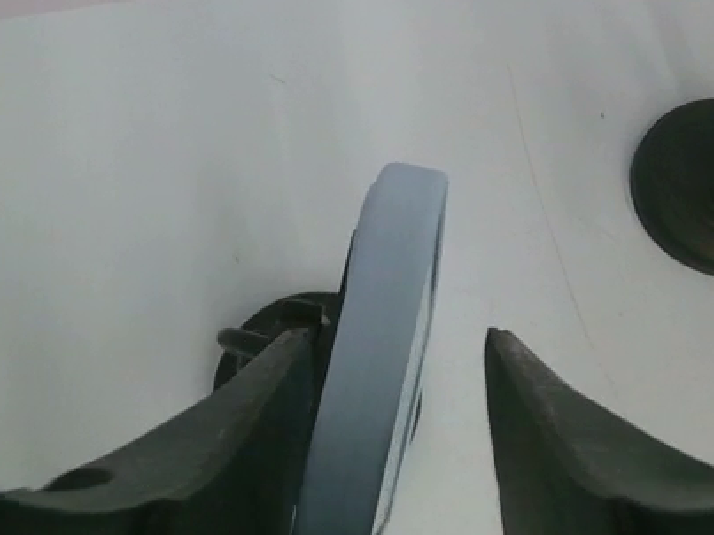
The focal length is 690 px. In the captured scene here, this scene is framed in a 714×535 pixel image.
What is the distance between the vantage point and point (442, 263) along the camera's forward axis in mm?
399

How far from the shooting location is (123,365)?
1.293 feet

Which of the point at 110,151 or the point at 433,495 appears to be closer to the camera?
the point at 433,495

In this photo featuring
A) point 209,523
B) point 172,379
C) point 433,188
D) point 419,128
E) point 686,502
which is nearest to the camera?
point 686,502

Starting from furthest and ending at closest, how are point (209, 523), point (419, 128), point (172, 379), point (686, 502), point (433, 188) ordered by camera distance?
point (419, 128) → point (172, 379) → point (433, 188) → point (209, 523) → point (686, 502)

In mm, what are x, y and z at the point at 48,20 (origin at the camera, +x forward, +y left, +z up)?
(458, 200, 161)

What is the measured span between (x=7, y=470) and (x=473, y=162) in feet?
1.017

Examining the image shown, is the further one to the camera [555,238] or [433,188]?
[555,238]

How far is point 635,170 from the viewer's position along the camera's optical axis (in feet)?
1.304

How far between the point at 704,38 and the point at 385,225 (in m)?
0.409

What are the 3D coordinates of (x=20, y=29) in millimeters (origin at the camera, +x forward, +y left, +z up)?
(456, 217, 154)

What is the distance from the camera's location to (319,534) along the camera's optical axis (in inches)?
4.07

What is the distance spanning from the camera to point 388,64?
43.4 centimetres

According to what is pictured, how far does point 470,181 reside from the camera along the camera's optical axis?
0.411 meters

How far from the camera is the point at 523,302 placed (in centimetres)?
39.0

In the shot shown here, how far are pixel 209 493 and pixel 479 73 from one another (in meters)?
0.389

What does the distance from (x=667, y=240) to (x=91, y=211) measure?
33.8cm

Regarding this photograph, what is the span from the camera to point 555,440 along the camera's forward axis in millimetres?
86

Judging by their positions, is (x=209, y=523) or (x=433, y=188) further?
(x=433, y=188)

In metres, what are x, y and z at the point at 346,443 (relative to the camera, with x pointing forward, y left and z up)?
(0.105, 0.001, -0.027)

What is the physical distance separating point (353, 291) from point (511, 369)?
30mm

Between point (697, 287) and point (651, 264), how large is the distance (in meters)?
0.029

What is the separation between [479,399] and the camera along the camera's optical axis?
378mm
